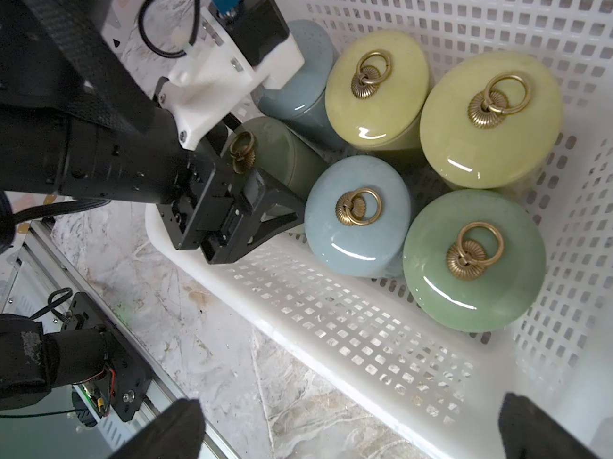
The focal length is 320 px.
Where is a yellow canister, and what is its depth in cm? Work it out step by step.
Pixel: (493, 111)
Opposite edges: (423, 108), (558, 133)
Size in pixels = √((558 − 423)² + (133 − 108)²) = 137 px
Physical size ≈ 7.7 cm
Distance from the camera = focal length × physical size ÷ size in pixels = 320 × 7.7 ÷ 137 = 18.0 cm
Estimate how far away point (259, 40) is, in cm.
17.4
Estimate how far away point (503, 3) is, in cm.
21.1
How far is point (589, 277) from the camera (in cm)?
18.0
